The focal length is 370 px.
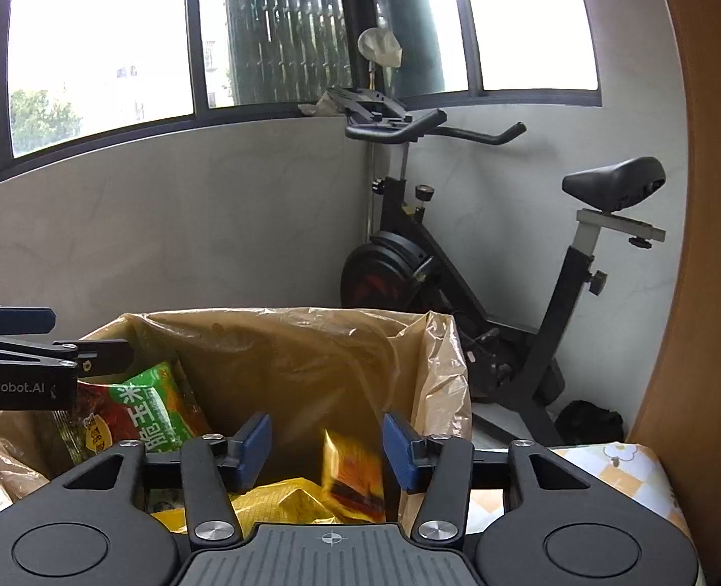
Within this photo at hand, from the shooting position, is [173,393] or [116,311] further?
[116,311]

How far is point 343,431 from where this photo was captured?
26.8 centimetres

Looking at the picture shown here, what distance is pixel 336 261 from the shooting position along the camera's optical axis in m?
1.590

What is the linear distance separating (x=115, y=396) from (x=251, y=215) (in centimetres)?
114.4

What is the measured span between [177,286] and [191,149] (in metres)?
0.455

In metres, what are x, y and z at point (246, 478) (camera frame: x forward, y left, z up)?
(0.089, 0.030, -0.049)

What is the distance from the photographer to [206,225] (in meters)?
1.183

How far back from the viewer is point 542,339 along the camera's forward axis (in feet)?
2.979

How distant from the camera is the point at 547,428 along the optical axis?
95.9cm

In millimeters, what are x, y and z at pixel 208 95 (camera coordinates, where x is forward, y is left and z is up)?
(1228, 548, 767)

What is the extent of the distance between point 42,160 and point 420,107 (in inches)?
56.87

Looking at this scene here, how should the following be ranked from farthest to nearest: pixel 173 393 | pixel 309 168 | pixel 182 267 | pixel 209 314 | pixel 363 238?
pixel 363 238, pixel 309 168, pixel 182 267, pixel 209 314, pixel 173 393

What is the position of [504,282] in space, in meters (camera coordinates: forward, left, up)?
(1.298, -0.516, 0.047)

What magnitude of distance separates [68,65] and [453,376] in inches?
59.60

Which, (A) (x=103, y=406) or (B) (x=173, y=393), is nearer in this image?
(A) (x=103, y=406)

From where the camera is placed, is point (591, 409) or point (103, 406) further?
point (591, 409)

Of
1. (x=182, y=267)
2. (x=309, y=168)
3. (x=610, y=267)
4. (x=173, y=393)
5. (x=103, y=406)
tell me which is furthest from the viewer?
(x=309, y=168)

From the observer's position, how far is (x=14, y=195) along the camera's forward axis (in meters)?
0.756

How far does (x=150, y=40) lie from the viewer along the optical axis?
3.324 feet

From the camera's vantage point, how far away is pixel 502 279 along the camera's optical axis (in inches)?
51.40

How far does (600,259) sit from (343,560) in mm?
1182

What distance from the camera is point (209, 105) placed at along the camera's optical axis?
120.9cm

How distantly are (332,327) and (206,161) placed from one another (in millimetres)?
1089
